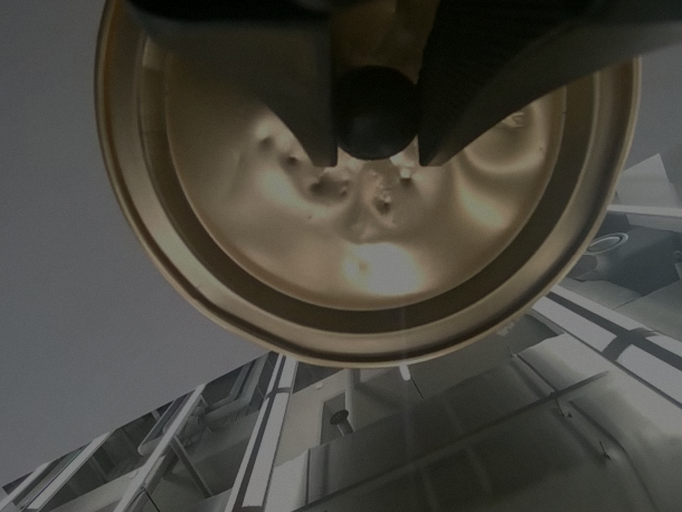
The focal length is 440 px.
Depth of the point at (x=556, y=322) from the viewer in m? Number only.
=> 1.99
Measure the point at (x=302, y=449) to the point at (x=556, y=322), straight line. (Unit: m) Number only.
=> 1.62
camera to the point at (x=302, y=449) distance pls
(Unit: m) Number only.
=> 2.62
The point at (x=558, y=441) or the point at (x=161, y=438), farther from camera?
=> point at (x=161, y=438)
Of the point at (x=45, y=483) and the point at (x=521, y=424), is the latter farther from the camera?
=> no
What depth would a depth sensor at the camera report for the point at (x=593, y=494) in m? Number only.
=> 1.29
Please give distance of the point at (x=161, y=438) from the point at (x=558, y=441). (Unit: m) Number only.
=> 2.44
